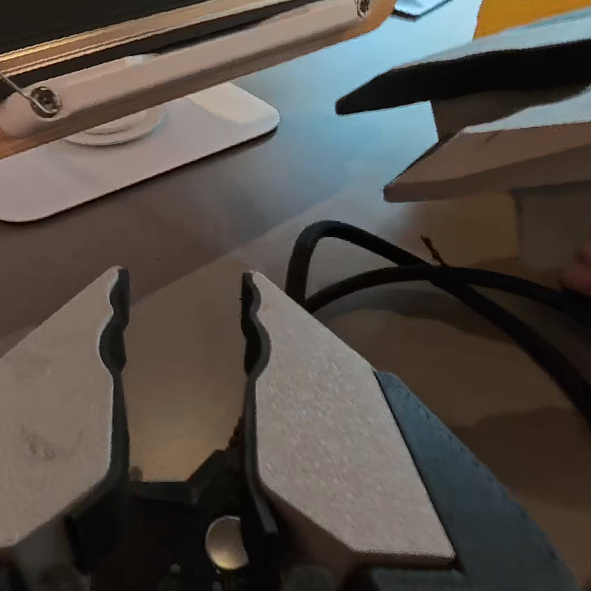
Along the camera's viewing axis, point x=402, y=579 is 6.3 cm out.
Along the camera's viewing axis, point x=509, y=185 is 16.2 cm out.
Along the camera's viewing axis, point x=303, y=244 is 23.4 cm out.
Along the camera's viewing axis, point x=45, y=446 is 6.9 cm out.
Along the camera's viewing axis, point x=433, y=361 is 23.6 cm out.
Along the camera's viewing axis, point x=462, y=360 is 23.9 cm out.
